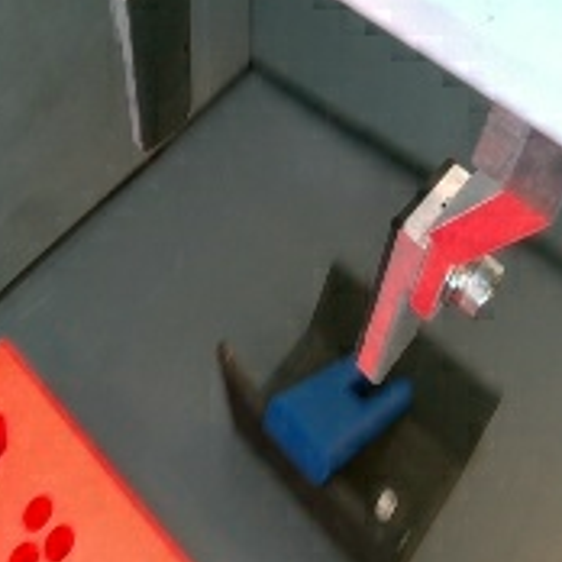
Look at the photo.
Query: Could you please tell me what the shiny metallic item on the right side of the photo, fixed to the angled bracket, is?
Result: It is a metal bolt or nut fastener.
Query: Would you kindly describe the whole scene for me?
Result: A red and silver bracket-like part reaches down from the upper right toward a blue block with a notch, which rests on a dark, bent plate. Around them is a grey surface with grey walls behind, and an orange-red panel with round holes shows at the lower left.
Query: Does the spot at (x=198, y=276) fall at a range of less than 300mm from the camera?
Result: no
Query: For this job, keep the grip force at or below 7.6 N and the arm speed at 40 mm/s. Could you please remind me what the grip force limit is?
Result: The grip force limit is 7.6 N.
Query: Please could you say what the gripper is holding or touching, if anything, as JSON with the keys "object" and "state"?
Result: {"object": "blue notched block", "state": "at the tip of the red and silver part, but contact or grip is unclear"}
